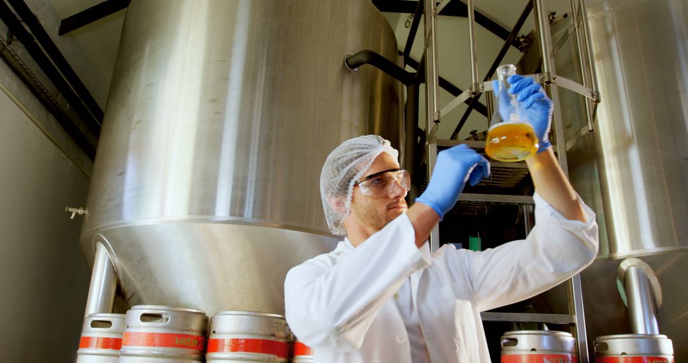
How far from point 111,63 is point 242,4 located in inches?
74.6

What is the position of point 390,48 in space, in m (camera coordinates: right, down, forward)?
(0.27, -0.78, 3.28)

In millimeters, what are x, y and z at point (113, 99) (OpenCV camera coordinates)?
(-1208, -432, 2945)

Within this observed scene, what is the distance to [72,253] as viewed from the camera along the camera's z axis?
379 centimetres

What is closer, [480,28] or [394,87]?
[394,87]

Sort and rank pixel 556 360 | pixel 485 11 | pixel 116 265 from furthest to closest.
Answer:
1. pixel 485 11
2. pixel 116 265
3. pixel 556 360

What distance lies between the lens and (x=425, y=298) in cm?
116

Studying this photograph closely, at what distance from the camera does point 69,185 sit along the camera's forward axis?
12.5 ft

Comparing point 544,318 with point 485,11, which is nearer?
point 544,318

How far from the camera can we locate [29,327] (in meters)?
3.26

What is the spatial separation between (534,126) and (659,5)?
2217 millimetres

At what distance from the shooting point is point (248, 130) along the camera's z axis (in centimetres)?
249

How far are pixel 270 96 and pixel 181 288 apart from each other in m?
0.93

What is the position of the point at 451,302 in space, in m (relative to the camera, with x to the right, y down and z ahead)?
(0.22, 0.25, 1.15)

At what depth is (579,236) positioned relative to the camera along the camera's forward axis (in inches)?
40.3

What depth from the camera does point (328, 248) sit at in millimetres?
2482

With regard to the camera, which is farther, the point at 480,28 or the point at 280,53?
the point at 480,28

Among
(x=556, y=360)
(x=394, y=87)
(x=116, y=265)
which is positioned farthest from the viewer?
(x=394, y=87)

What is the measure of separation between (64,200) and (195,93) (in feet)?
5.67

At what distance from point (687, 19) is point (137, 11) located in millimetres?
2771

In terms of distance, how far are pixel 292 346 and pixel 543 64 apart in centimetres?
159

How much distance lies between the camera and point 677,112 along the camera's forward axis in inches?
98.3

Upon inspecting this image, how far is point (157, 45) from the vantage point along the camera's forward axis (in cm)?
280
